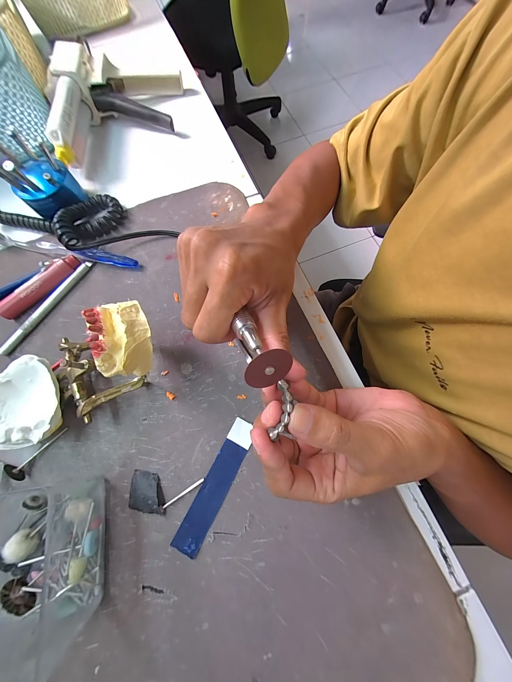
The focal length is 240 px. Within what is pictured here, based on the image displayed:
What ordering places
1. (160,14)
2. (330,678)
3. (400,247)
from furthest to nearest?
(160,14) > (400,247) > (330,678)

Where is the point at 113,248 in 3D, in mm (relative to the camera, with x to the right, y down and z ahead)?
(-158, -103, 267)

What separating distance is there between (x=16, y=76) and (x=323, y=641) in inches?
22.89

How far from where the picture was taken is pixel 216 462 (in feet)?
0.648

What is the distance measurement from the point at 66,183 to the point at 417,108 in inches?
14.09

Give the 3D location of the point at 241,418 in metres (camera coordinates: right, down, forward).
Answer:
(-0.013, 0.067, 0.207)

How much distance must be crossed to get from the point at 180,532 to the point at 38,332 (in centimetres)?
23.0

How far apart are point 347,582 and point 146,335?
0.226 metres

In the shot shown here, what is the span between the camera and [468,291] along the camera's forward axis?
180mm

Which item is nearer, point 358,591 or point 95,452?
point 358,591

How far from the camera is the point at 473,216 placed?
6.97 inches

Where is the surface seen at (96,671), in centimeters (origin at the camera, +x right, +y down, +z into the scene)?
(-10.7, 22.2, 16.1)

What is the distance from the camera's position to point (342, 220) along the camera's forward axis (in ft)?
1.093

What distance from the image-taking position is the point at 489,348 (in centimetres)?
17.1

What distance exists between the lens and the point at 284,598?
0.561 ft

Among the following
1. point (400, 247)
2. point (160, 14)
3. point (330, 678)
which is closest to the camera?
point (330, 678)

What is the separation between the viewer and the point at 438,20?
1.569 metres

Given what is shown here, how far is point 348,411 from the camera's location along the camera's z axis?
0.179m

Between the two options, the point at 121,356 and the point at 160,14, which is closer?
the point at 121,356

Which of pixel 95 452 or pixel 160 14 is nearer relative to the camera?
pixel 95 452

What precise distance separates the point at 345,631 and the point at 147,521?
0.520 ft

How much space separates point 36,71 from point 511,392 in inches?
25.31

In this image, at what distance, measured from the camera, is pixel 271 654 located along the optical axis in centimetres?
16.2
